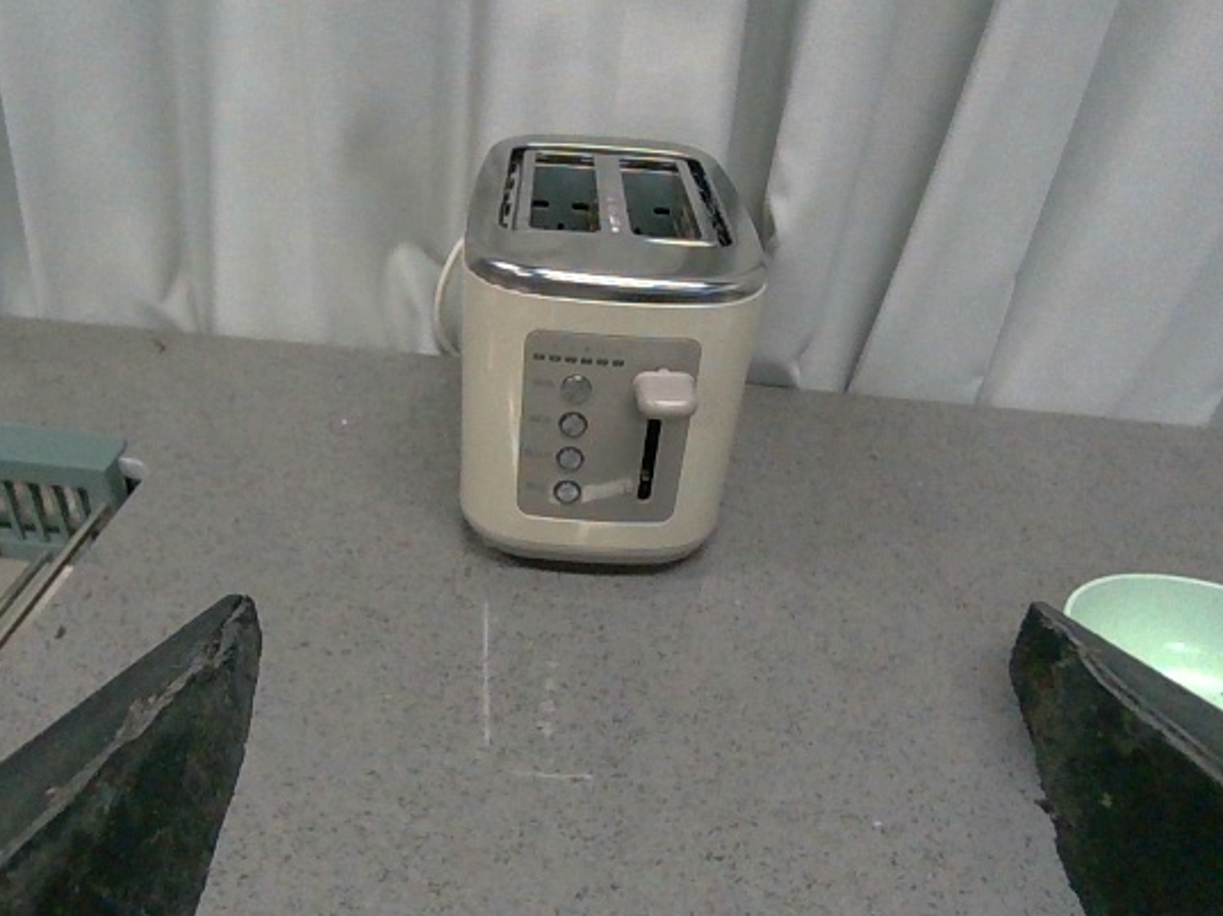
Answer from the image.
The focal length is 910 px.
Operator: Is there more horizontal room between the green bowl at <1205, 632> and the left edge of the photo than between it and the right edge? Format: JSON
Robot: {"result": "yes"}
Operator: Which way, left or right, should the robot turn its wrist to bring the green bowl at <1205, 632> to the middle of the picture? Format: JSON
Robot: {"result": "right"}
